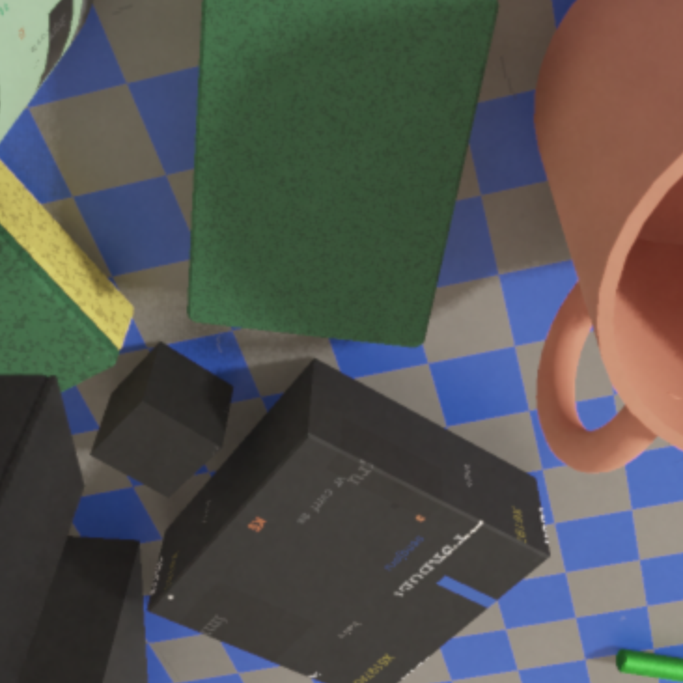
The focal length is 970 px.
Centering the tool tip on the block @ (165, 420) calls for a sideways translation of 7.5 centimeters to the left.
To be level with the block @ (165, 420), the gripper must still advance 10.4 centimeters.
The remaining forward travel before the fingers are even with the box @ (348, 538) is 9.6 centimeters.
